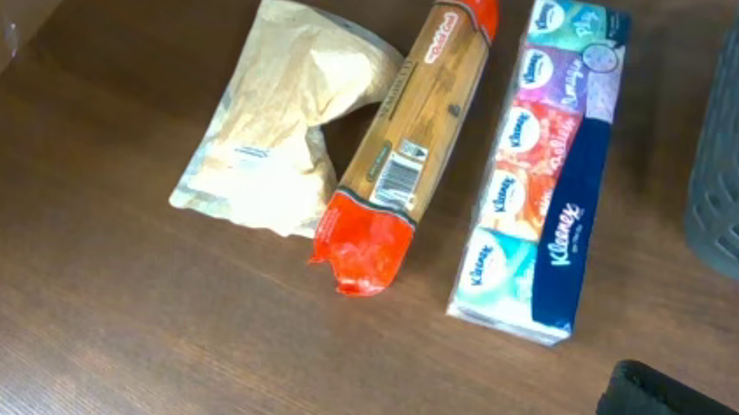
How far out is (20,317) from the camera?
0.434m

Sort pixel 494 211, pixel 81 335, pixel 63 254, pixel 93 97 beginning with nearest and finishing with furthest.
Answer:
pixel 494 211 → pixel 81 335 → pixel 63 254 → pixel 93 97

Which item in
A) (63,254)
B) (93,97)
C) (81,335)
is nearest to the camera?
(81,335)

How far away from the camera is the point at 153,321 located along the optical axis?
1.403 ft

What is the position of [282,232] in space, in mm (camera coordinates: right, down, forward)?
(-69, 19, 443)

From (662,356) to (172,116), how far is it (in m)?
0.433

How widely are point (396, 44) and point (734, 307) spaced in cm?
33.3

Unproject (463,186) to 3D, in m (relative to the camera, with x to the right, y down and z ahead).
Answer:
(0.073, -0.017, 0.462)

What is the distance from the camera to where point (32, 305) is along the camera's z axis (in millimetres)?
438

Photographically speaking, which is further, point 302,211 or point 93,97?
point 93,97

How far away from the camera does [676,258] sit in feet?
1.409

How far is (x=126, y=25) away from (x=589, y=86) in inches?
17.29

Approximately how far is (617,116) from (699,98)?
0.068 m

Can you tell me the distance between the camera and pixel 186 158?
48.7cm

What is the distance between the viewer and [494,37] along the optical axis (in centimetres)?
52.3

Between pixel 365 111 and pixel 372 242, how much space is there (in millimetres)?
145

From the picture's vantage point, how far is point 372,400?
1.304 ft

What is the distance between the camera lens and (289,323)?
0.422m

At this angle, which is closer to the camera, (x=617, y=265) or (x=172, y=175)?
(x=617, y=265)

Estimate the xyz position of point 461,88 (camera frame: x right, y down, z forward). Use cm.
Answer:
(7.2, -9.6, 46.2)

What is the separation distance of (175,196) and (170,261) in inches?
2.25

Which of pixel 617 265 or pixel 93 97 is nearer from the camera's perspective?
pixel 617 265

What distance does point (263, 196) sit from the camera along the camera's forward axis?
0.446m
